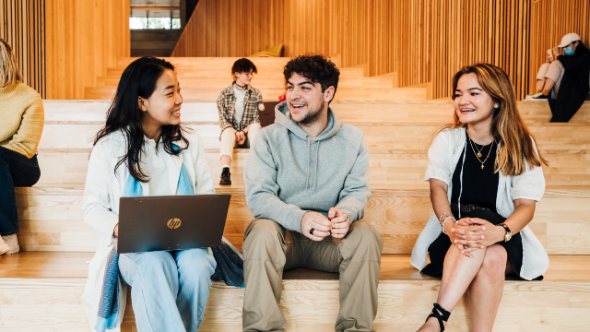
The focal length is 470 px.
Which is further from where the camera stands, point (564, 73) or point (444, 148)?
point (564, 73)

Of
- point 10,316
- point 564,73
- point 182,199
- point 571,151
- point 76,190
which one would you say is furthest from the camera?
point 564,73

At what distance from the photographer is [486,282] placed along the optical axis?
1.39 m

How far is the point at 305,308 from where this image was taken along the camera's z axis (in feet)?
4.89

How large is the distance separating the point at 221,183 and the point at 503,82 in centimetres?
147

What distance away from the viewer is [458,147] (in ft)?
5.22

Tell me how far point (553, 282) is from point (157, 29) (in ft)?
32.4

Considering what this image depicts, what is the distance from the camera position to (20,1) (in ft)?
11.2

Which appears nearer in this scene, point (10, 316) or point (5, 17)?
point (10, 316)

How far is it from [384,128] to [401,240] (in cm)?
100

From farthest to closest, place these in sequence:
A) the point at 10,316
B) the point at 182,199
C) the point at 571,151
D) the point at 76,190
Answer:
1. the point at 571,151
2. the point at 76,190
3. the point at 10,316
4. the point at 182,199

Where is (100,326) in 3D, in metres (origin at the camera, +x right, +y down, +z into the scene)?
(-0.53, 0.44, 1.27)

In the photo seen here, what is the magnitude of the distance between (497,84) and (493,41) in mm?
2588

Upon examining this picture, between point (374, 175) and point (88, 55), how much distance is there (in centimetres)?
334

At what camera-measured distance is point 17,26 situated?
340 centimetres

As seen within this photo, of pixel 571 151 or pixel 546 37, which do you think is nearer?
pixel 571 151

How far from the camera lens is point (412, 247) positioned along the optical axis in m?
1.89

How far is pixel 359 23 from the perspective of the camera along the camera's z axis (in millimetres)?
5801

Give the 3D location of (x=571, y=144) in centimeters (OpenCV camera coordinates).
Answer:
(164, -13, 276)

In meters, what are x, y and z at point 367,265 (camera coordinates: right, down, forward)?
(0.21, 0.29, 1.37)

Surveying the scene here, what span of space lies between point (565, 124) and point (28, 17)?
3815 millimetres

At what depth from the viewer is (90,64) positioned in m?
4.50
